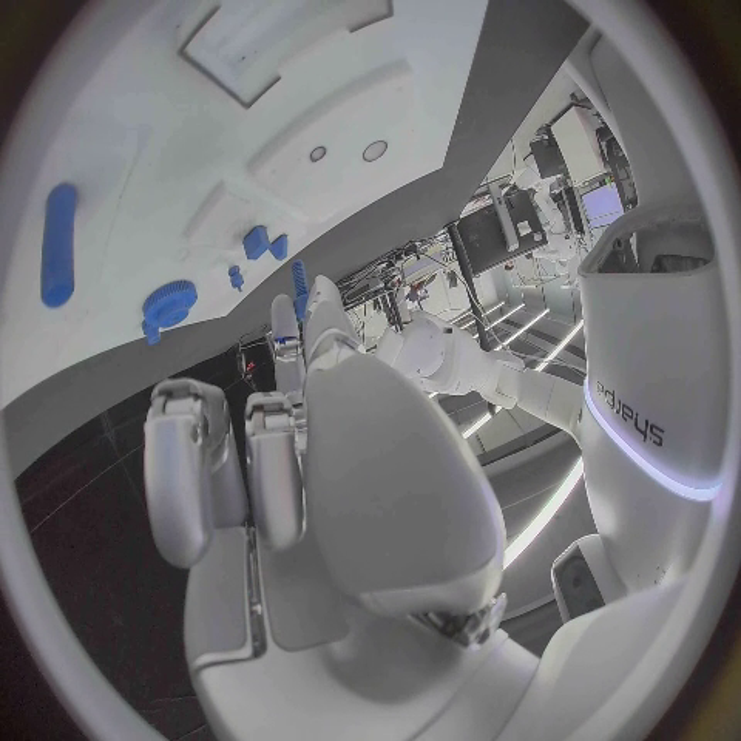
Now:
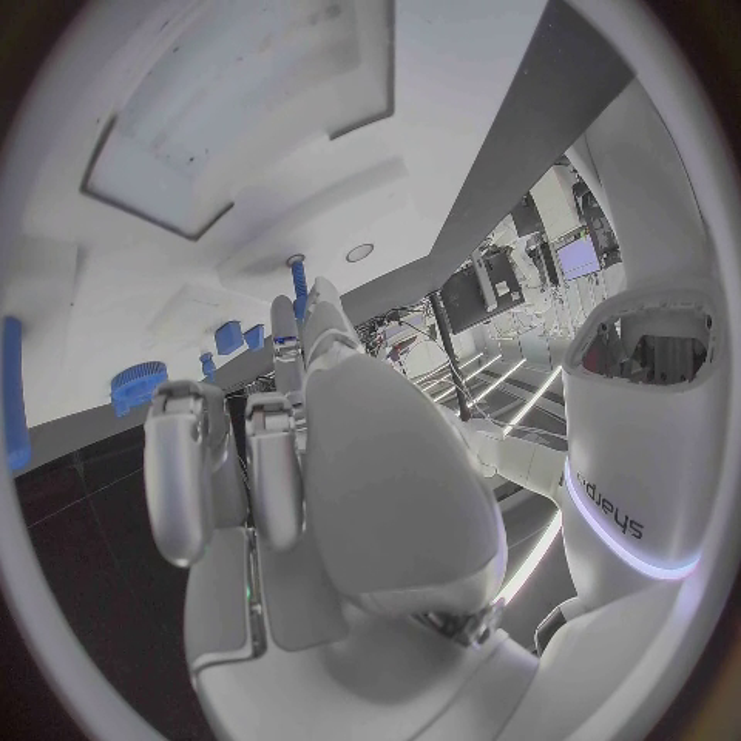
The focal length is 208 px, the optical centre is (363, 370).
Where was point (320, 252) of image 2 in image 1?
[340, 146]
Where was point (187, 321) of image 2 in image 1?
[220, 221]
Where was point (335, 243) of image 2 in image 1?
[354, 138]
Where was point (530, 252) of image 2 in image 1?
[554, 196]
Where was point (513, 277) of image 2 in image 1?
[536, 218]
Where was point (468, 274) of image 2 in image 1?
[488, 212]
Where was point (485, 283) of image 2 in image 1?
[506, 222]
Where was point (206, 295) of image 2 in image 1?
[239, 189]
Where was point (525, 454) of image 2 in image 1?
[546, 385]
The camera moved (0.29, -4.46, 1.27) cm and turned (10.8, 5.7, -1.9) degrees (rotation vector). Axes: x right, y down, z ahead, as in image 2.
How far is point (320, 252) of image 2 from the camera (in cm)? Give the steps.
Same point in image 1: (340, 146)
Lens distortion: too large to triangulate
Depth ≈ 12.4 cm
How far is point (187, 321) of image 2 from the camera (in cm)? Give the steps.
Same point in image 1: (220, 221)
Lens distortion: too large to triangulate
Depth ≈ 11.2 cm
